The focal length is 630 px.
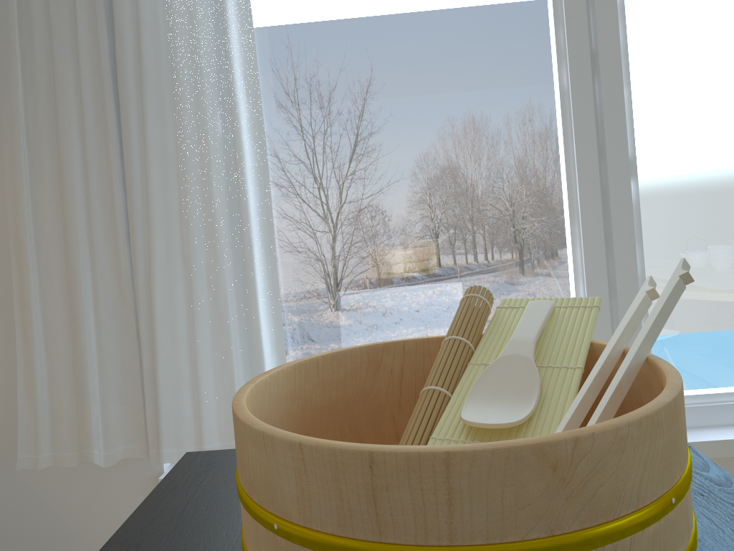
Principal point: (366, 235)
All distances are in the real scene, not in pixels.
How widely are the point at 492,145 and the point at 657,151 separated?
1.61 feet

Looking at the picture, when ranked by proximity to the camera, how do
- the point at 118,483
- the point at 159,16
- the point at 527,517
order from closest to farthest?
1. the point at 527,517
2. the point at 159,16
3. the point at 118,483

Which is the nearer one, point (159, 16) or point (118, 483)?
point (159, 16)

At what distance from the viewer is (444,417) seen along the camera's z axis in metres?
0.59

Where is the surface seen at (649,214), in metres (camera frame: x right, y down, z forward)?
(0.84, -0.06, 1.89)

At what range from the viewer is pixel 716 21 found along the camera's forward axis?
1875 millimetres

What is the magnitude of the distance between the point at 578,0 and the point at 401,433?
1.56m

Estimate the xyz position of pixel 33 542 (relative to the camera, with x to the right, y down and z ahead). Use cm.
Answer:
(-100, 91, 189)

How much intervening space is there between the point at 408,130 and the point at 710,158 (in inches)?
35.5

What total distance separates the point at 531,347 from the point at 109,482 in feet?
5.50

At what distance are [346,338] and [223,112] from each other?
760mm

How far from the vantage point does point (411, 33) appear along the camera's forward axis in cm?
191

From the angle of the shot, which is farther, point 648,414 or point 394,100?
point 394,100

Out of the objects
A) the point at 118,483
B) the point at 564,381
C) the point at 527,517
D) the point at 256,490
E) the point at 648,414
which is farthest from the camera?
the point at 118,483

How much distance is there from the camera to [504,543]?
0.38 metres

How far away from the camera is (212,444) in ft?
5.69

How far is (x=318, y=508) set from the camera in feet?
1.34

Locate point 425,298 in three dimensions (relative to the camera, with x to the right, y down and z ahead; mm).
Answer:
(177, 192, 1926)

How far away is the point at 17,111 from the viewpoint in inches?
70.4

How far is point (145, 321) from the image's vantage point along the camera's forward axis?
175cm

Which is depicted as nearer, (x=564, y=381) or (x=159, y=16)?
(x=564, y=381)

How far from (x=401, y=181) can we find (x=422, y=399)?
1346 millimetres

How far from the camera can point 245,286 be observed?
1777mm
